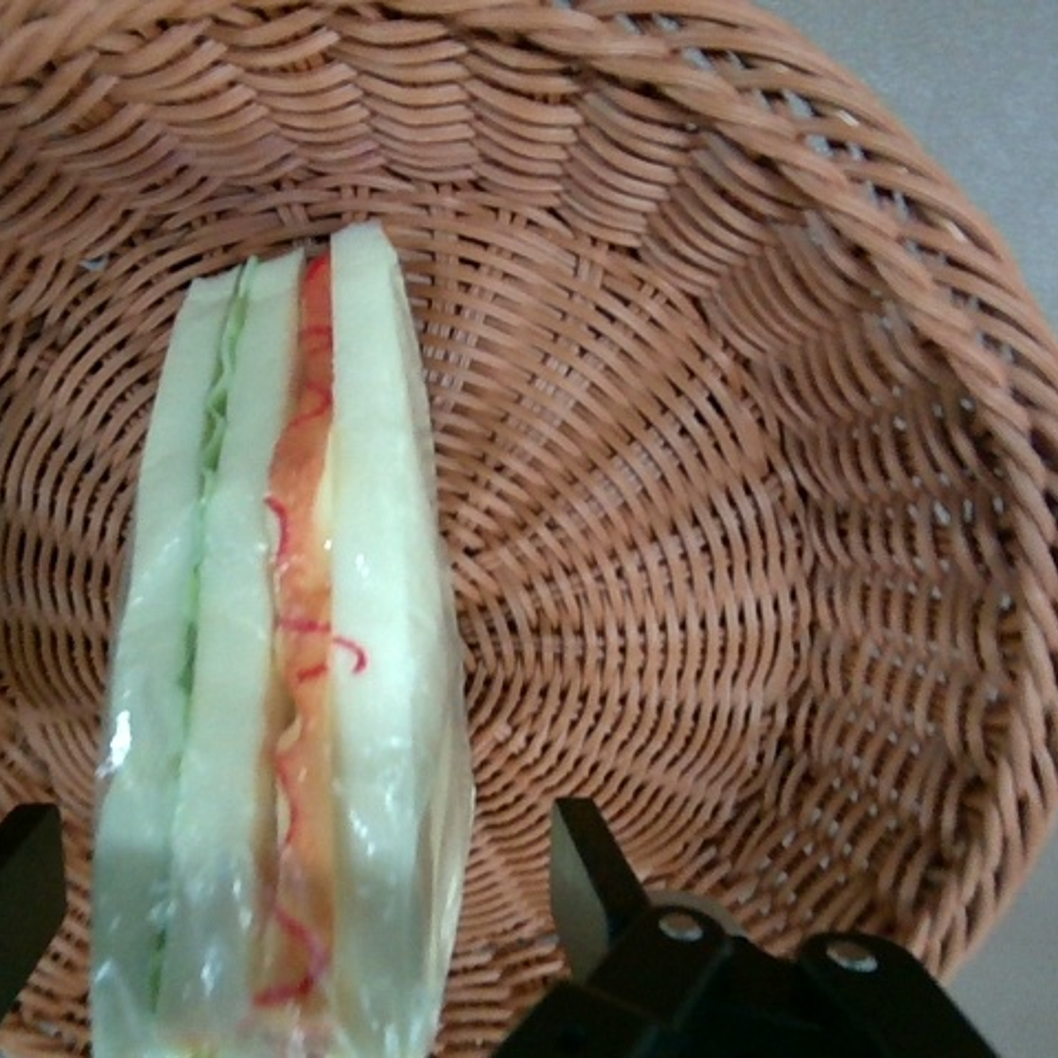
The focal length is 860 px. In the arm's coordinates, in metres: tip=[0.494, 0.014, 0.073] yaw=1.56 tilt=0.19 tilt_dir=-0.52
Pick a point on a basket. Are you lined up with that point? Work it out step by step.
Basket: at (765, 508)
Going straight down, the gripper lands at: (354, 814)
Error right in the picture: about 0.089 m
Error up in the picture: about 0.045 m
Picture right, in the arm's axes = (cos(yaw), sin(yaw)) = (cos(1.56), sin(1.56)) = (0.011, 1.000)
Picture up, in the arm's axes = (-sin(yaw), cos(yaw)) = (-1.000, 0.011)
Move = error right * picture right + error up * picture up = 0.089 * (0.011, 1.000) + 0.045 * (-1.000, 0.011) = (-0.044, 0.089) m
New position = tip + move = (0.494, 0.014) + (-0.044, 0.089) = (0.450, 0.103) m
Length of the move = sqrt((-0.044)^2 + 0.089^2) = 0.099 m
Lined up (within 0.02 m)? 0.099 >= 0.02, so no
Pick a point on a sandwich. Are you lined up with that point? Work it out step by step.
Sandwich: at (285, 686)
Going straight down, the gripper lands at: (354, 814)
Error right in the picture: about -0.005 m
Error up in the picture: about 0.041 m
Picture right, in the arm's axes = (cos(yaw), sin(yaw)) = (cos(1.56), sin(1.56)) = (0.011, 1.000)
Picture up, in the arm's axes = (-sin(yaw), cos(yaw)) = (-1.000, 0.011)
Move = error right * picture right + error up * picture up = -0.005 * (0.011, 1.000) + 0.041 * (-1.000, 0.011) = (-0.041, -0.005) m
New position = tip + move = (0.494, 0.014) + (-0.041, -0.005) = (0.453, 0.009) m
Length of the move = sqrt((-0.041)^2 + (-0.005)^2) = 0.041 m
Lined up (within 0.02 m)? 0.041 >= 0.02, so no
